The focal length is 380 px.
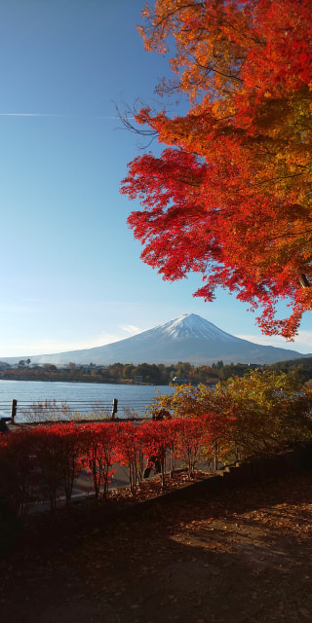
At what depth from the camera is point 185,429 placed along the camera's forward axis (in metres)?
5.63

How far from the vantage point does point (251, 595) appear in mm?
2885

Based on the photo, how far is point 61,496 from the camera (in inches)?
176

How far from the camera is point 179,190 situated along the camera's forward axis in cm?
838

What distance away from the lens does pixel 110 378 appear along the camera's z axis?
45.5 metres

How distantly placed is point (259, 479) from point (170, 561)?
3591 mm

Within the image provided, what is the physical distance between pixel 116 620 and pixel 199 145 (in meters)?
5.78

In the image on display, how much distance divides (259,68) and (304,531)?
18.7 feet

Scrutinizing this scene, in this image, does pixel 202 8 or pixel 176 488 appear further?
pixel 202 8

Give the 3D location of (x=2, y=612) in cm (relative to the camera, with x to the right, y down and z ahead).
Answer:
(-110, 216, 268)

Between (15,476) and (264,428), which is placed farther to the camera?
(264,428)

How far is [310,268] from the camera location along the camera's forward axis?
8.80m

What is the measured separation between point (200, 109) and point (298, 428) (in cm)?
668

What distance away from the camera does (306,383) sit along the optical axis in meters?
9.13

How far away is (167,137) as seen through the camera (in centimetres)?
612

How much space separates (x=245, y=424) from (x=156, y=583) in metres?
4.00

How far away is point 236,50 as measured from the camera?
638cm

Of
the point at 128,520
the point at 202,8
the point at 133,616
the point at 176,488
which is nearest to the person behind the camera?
the point at 133,616

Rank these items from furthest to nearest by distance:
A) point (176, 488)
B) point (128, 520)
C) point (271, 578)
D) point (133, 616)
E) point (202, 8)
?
point (202, 8) → point (176, 488) → point (128, 520) → point (271, 578) → point (133, 616)

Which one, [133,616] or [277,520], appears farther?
[277,520]

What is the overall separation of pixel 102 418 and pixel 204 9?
13.8 meters

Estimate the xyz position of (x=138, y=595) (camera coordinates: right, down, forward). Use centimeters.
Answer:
(-13, 219, 289)

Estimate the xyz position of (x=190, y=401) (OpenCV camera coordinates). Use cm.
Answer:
(64, 166, 690)
